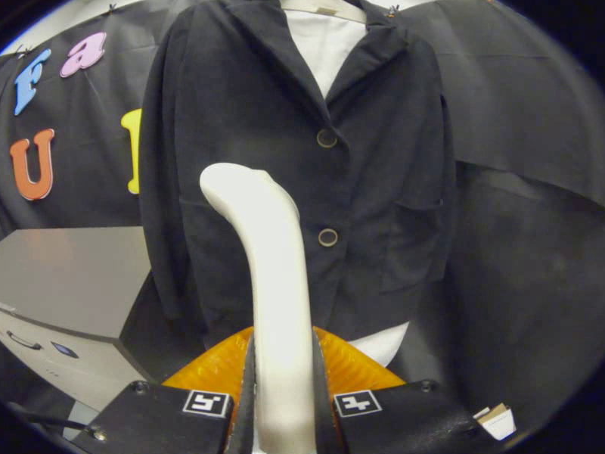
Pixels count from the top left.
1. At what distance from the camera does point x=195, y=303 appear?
31.0 cm
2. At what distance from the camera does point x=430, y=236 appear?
32.0 cm
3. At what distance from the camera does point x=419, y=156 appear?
28.0 cm
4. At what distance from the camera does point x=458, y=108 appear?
44.8 cm
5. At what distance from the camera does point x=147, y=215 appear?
24.7 cm
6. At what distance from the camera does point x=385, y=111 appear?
24.8 cm
